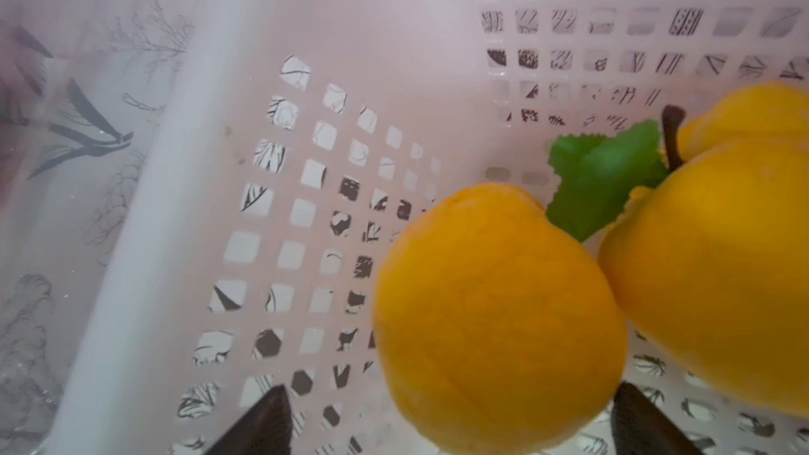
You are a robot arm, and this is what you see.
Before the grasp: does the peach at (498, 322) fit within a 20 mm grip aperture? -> Nope.
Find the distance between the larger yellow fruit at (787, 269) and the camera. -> Approximately 75 mm.
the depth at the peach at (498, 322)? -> Approximately 85 mm.
